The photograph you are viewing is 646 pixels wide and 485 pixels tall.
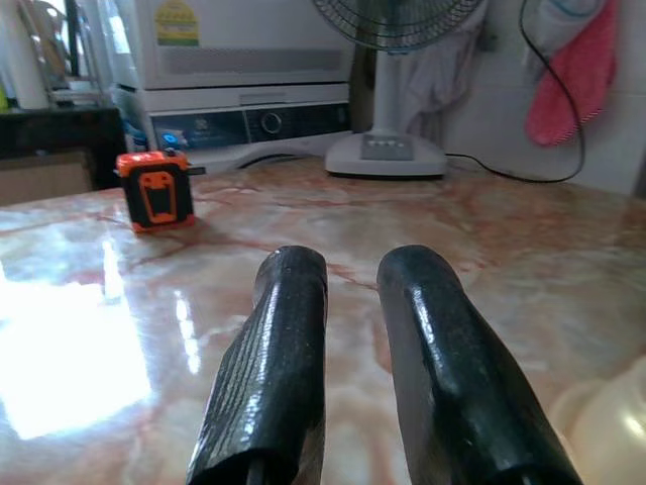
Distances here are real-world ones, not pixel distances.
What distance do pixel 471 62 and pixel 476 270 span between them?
0.683 m

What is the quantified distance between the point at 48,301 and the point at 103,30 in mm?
848

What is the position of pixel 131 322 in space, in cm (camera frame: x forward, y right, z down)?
(34.3, -16.5, 6.9)

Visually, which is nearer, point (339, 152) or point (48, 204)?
point (48, 204)

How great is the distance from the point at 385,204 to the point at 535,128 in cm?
39.5

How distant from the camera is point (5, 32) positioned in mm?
803

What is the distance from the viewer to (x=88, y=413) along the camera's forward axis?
255 millimetres

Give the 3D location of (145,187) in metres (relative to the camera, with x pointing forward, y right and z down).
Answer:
(0.494, -0.221, -0.066)

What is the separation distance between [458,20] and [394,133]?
0.225 metres

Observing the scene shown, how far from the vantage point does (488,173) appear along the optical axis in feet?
2.598

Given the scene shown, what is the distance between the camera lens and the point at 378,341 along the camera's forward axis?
1.047 ft

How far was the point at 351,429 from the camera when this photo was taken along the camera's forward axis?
24.3cm

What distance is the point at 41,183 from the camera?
88.9 centimetres

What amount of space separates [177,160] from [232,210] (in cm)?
11.4

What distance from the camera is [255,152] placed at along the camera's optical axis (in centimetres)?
98.8

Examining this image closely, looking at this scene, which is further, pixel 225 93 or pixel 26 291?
pixel 225 93

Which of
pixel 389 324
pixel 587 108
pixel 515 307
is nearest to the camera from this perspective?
pixel 389 324

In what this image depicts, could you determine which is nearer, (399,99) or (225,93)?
(399,99)

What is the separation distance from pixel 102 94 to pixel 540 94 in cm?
96.8

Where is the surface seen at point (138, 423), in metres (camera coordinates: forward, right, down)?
(0.247, -0.115, 0.111)

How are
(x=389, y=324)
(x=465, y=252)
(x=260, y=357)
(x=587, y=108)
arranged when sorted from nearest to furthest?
(x=260, y=357) < (x=389, y=324) < (x=465, y=252) < (x=587, y=108)

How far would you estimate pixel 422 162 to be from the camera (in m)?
0.724

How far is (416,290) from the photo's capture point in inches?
3.22
